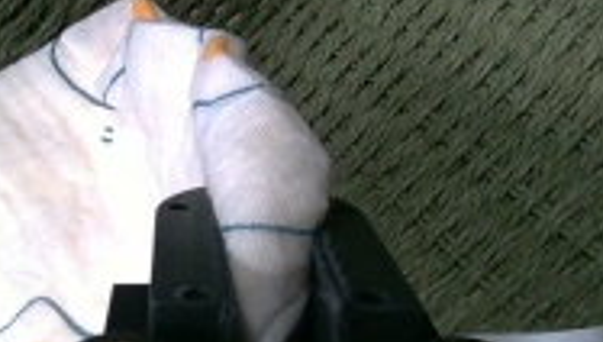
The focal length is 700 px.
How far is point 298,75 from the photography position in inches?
11.70

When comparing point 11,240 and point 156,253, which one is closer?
point 156,253

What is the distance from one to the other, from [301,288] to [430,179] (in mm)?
166

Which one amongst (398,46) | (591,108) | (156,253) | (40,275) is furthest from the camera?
(398,46)

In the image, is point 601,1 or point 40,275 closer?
point 40,275

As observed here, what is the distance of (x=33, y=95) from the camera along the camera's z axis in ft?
0.565

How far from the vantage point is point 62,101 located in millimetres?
170

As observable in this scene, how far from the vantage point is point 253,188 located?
0.097m

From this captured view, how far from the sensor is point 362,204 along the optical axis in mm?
260

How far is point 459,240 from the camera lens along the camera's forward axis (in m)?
0.240

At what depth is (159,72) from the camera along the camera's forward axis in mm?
156

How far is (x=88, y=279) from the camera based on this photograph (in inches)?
5.78

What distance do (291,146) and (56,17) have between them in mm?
185

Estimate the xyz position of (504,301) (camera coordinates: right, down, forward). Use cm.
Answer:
(6.1, 4.0, 22.7)

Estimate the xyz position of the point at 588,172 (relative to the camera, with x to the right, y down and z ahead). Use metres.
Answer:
(0.086, 0.001, 0.232)

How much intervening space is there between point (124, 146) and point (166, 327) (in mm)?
93

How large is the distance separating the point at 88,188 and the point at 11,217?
2.0 centimetres

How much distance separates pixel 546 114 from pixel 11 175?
0.565ft

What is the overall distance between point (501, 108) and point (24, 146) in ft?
0.532

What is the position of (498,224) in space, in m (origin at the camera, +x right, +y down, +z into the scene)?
(0.062, 0.017, 0.237)

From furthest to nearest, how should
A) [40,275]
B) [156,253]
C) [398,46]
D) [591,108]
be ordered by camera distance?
1. [398,46]
2. [591,108]
3. [40,275]
4. [156,253]

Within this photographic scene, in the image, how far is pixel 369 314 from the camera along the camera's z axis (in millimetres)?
76

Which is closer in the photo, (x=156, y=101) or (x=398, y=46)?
(x=156, y=101)
